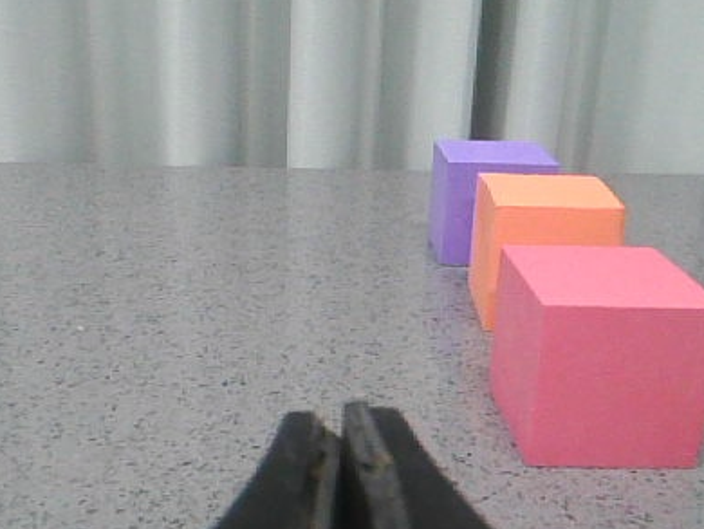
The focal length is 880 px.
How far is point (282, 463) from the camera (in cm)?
10.3
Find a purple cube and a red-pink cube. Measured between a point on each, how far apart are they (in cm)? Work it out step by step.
Purple cube: pixel (457, 157), depth ≈ 48.9 cm
Red-pink cube: pixel (607, 342), depth ≈ 28.9 cm
Gap across the image ≈ 8.7 cm
Depth gap = 48.9 − 28.9 = 20.0 cm
Total distance = √(gap across the image² + depth gap²) = √(8.7² + 20.0²) = 21.8 cm
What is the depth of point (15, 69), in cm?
67.5
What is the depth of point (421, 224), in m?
0.570
